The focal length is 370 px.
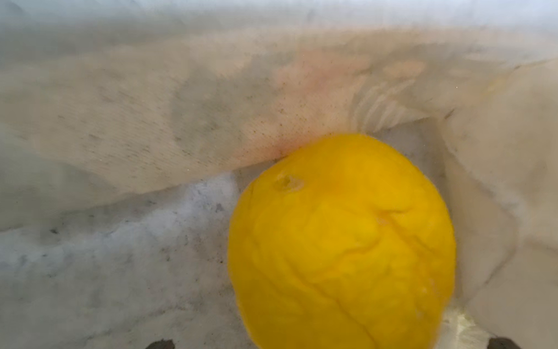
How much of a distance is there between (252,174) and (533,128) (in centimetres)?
10.1

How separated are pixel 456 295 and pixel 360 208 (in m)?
0.101

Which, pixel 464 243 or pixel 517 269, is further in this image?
pixel 464 243

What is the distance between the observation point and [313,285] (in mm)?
92

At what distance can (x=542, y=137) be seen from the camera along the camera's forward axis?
102 millimetres

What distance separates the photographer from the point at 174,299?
0.152 meters

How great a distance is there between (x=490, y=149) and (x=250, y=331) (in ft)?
0.327

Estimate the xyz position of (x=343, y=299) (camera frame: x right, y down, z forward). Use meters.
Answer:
(0.016, 0.029, 0.091)

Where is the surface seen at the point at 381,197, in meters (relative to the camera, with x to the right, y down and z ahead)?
(0.028, 0.006, 0.096)

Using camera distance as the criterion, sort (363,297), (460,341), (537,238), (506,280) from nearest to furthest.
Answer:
(363,297)
(537,238)
(506,280)
(460,341)

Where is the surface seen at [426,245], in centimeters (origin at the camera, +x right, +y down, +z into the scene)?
(4.0, 1.8, 9.5)

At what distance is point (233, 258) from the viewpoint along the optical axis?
0.111 metres

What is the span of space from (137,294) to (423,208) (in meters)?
0.111

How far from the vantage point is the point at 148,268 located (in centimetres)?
15.0

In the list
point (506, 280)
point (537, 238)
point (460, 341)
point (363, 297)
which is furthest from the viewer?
point (460, 341)

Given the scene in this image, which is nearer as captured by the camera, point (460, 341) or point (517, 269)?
point (517, 269)

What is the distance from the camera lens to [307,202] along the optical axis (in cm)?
9.9

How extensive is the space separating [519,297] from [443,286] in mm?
51

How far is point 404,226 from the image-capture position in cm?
9.4

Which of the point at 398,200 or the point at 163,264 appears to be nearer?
the point at 398,200

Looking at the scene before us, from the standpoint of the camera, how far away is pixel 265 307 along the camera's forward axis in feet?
0.331

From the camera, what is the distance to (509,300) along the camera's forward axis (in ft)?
0.436

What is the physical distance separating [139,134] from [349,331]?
2.69 inches
